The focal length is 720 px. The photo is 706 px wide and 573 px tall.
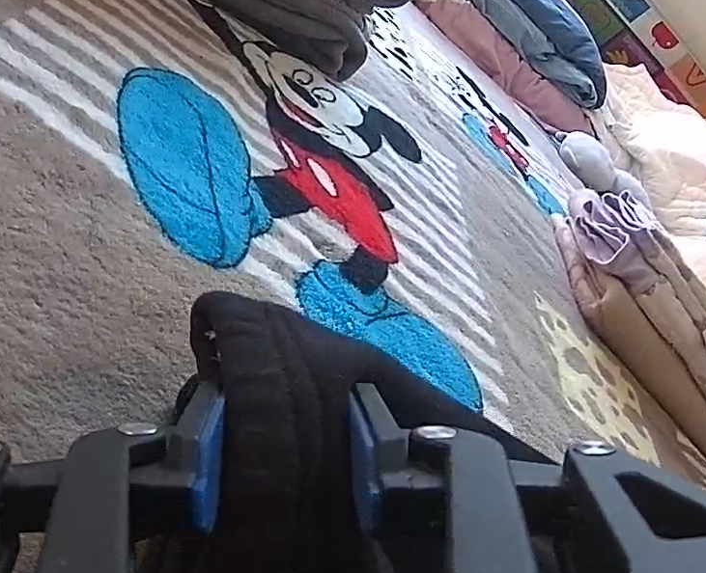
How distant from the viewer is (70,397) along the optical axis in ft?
0.564

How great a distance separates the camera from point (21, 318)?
0.175 metres

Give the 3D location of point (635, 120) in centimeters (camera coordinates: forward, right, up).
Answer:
(149.7, 64.0, 36.1)

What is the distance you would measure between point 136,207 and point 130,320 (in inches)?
2.13

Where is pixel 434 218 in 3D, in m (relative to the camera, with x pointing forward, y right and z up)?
(0.469, 0.053, 0.044)

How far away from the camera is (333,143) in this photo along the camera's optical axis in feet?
1.404

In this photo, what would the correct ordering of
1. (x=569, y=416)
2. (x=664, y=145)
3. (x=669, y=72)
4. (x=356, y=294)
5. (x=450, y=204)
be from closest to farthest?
1. (x=356, y=294)
2. (x=569, y=416)
3. (x=450, y=204)
4. (x=664, y=145)
5. (x=669, y=72)

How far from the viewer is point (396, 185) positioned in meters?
0.453

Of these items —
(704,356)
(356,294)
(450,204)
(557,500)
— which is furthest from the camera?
(704,356)

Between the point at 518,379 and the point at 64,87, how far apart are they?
27.9 cm

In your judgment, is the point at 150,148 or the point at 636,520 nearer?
the point at 636,520

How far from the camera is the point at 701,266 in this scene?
1177mm

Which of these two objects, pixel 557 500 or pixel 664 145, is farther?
pixel 664 145

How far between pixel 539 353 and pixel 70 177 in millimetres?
325

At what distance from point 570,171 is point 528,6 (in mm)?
357

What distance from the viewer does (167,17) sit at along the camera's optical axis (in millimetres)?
380

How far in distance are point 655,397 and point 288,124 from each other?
16.72 inches

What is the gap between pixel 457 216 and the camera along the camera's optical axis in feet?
1.672

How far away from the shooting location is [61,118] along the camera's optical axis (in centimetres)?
24.0

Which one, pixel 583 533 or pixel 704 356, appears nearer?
pixel 583 533

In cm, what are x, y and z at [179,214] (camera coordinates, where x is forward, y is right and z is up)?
(25.8, -6.4, 2.6)

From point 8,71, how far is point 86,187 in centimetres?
5.9

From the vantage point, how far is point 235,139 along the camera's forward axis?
0.333 metres
